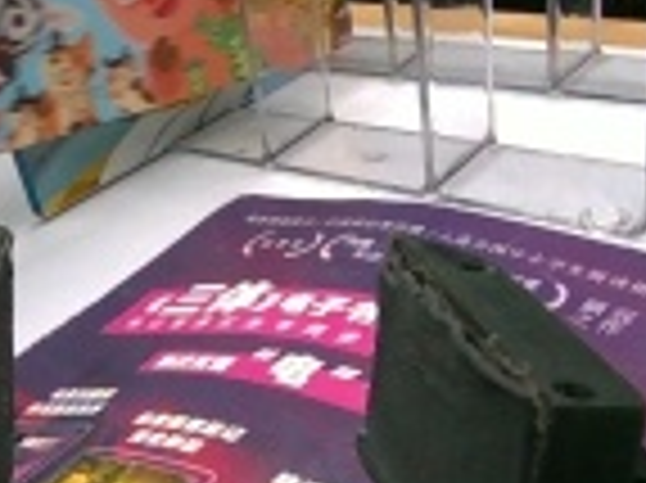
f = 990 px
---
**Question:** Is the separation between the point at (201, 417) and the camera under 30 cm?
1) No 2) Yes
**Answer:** 2)

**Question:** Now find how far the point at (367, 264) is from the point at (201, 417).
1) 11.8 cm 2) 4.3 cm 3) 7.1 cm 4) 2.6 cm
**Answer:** 3)

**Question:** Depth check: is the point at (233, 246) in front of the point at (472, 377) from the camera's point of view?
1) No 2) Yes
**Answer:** 1)

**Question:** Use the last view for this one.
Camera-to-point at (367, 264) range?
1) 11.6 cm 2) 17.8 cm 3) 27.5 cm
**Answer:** 3)

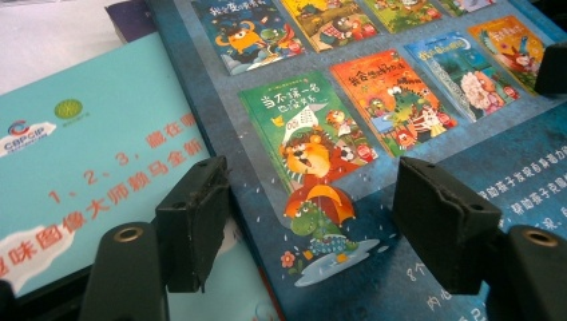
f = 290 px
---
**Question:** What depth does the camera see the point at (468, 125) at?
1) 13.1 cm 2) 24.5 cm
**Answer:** 1)

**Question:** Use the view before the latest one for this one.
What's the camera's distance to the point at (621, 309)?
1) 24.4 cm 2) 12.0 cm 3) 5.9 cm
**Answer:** 1)

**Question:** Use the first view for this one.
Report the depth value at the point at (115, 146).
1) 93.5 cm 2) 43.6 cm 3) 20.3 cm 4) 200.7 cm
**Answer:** 2)

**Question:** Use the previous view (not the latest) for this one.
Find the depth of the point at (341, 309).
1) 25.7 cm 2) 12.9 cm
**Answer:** 1)

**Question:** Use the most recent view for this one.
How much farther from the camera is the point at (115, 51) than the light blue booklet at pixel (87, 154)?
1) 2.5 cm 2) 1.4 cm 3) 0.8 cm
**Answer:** 1)

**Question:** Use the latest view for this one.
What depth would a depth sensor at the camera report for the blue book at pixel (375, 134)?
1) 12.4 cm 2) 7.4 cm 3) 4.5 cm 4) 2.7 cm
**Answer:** 1)

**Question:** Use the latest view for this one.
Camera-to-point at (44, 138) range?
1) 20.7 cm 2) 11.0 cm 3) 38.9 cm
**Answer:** 2)

